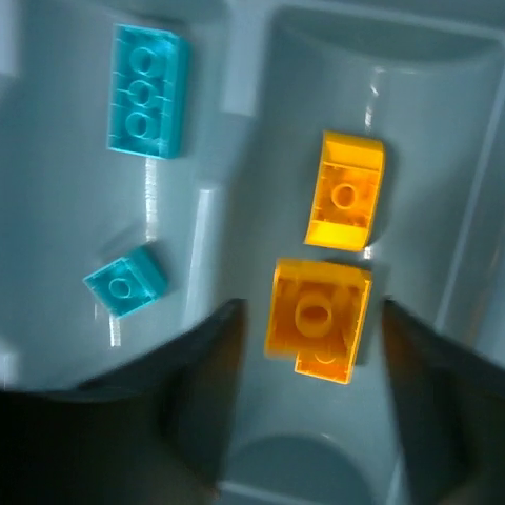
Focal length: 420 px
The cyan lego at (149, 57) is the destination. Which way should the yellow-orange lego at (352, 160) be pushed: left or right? Left
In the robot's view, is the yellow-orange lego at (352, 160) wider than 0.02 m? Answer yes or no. Yes
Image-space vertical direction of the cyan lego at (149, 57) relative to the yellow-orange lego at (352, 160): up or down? Up
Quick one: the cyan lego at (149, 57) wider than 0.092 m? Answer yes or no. No
